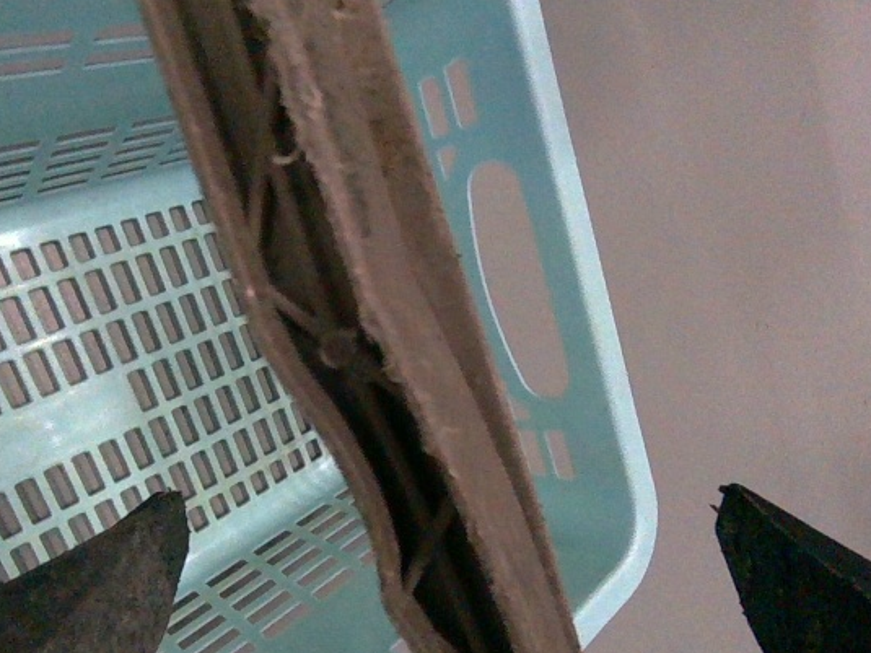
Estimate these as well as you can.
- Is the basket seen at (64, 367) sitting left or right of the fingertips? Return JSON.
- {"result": "left"}
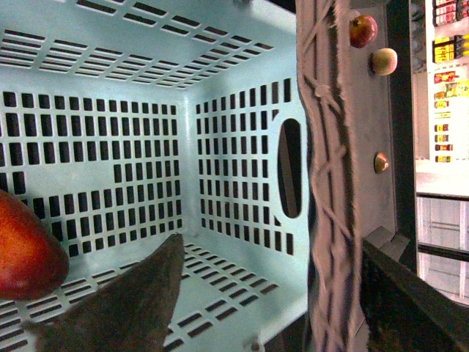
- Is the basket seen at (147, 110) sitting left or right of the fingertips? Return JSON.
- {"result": "left"}
